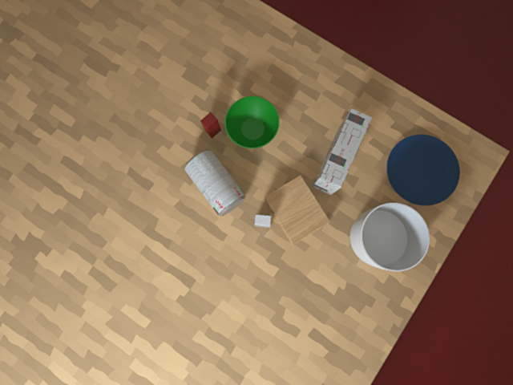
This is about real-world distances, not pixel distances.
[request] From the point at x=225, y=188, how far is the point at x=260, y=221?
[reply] 93 millimeters
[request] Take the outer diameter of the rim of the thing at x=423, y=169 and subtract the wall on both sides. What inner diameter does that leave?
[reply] 142 millimeters
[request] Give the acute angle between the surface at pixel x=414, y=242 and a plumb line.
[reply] 2 deg
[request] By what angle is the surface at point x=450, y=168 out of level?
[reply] 23 deg
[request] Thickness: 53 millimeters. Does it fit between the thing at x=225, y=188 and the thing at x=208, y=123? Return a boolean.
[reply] false
